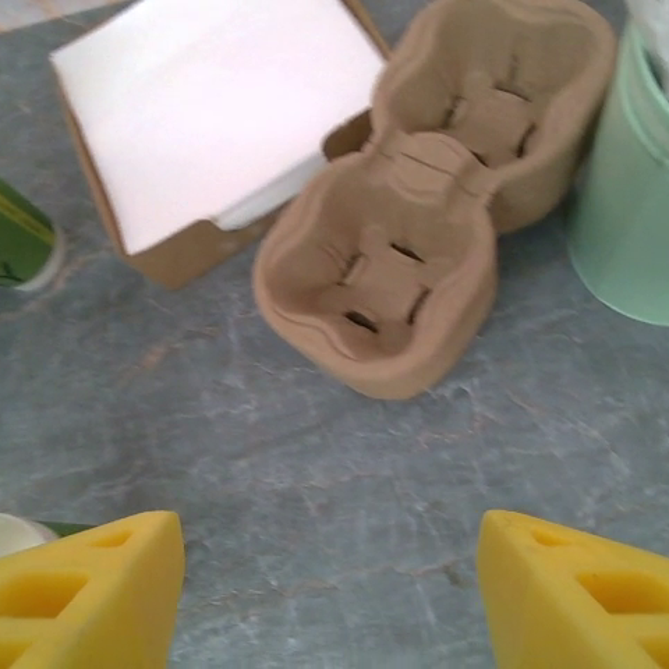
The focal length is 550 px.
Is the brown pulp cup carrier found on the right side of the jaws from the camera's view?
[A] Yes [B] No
A
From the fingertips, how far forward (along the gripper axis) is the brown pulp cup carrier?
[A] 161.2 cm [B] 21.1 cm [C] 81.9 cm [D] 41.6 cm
B
